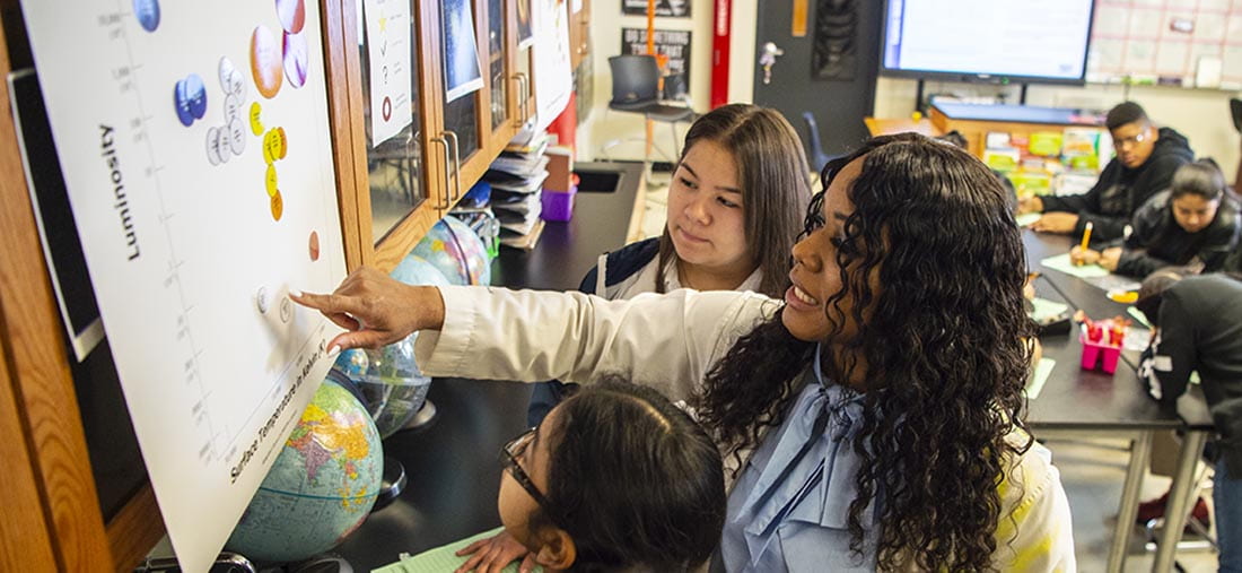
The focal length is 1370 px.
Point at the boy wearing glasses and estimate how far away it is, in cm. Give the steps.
Location: (1117, 178)
Endpoints: (1043, 232), (1172, 129)
Span in pixels = √((1172 − 1043)² + (232 − 129)²) = 165 px
Actual span ≈ 59.2 cm
Distance = focal length × actual span ÷ span in pixels = 1370 × 59.2 ÷ 165 = 491.5 cm
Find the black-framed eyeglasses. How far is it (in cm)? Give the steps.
Location: (517, 469)
Endpoints: (512, 439), (544, 510)
Span in pixels = √((544 − 512)² + (510 − 439)²) = 78 px
Actual span ≈ 9.6 cm
Distance = focal length × actual span ÷ span in pixels = 1370 × 9.6 ÷ 78 = 168.6 cm
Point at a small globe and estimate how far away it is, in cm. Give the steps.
Location: (314, 483)
Endpoints: (264, 561), (363, 407)
Span in pixels = √((363 − 264)² + (561 − 407)²) = 183 px
Actual span ≈ 24.0 cm
Distance = focal length × actual span ÷ span in pixels = 1370 × 24.0 ÷ 183 = 179.7 cm
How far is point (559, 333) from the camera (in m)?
1.912
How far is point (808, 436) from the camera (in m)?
1.754
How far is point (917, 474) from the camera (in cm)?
165.3
